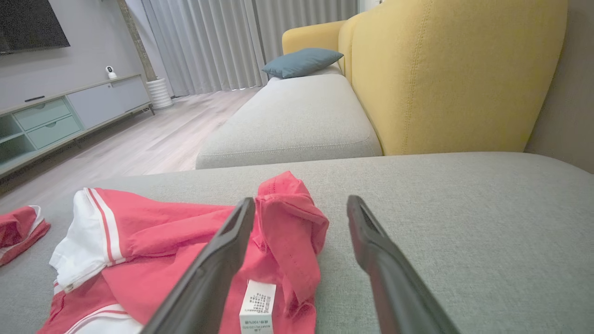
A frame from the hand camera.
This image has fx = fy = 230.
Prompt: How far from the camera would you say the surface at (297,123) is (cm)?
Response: 71.9 centimetres

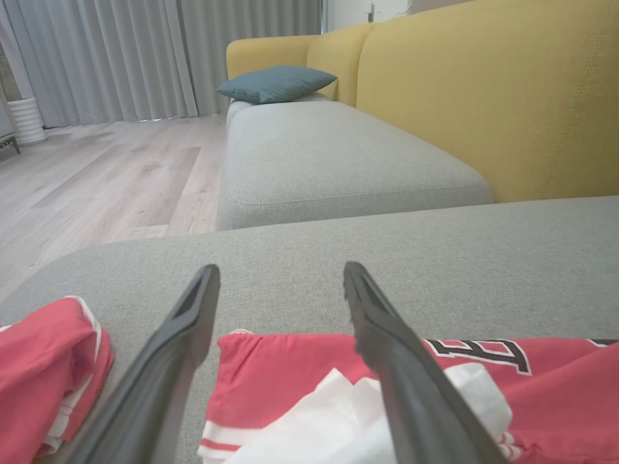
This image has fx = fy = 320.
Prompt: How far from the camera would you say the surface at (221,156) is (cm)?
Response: 205.2 centimetres

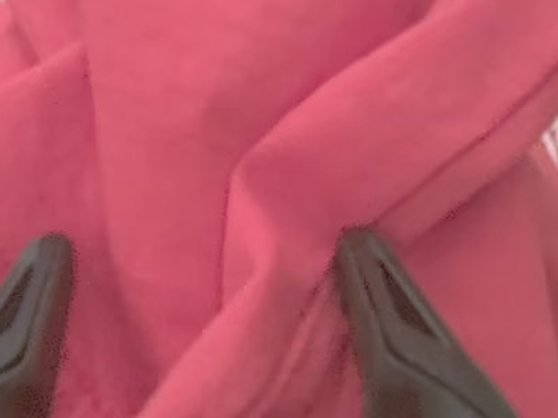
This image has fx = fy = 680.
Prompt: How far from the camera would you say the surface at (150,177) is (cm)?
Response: 9.6 centimetres

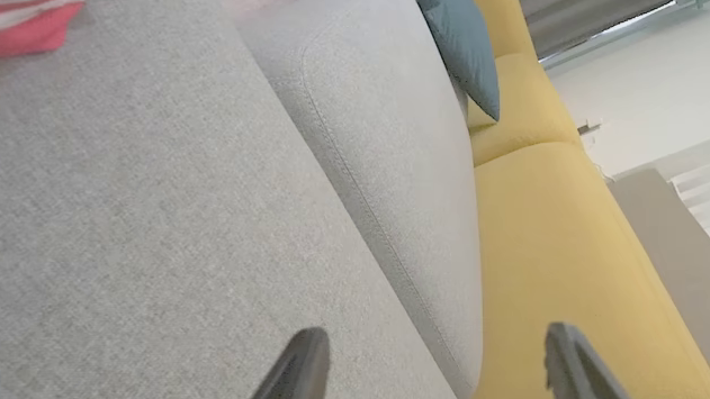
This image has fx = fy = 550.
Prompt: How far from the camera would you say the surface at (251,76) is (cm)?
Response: 40.7 centimetres

